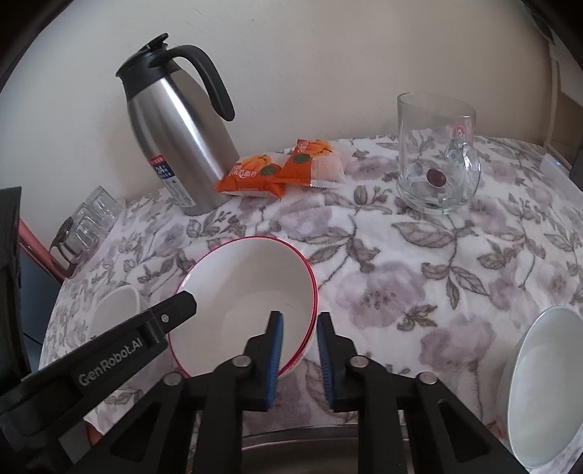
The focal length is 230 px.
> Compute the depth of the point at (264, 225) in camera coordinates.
26.5 centimeters
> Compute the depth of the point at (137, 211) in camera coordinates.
45.5 centimeters
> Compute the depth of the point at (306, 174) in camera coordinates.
27.0 centimeters
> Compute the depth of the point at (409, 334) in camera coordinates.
14.9 centimeters
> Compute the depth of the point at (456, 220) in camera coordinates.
19.6 centimeters
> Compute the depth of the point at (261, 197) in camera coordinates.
31.3 centimeters
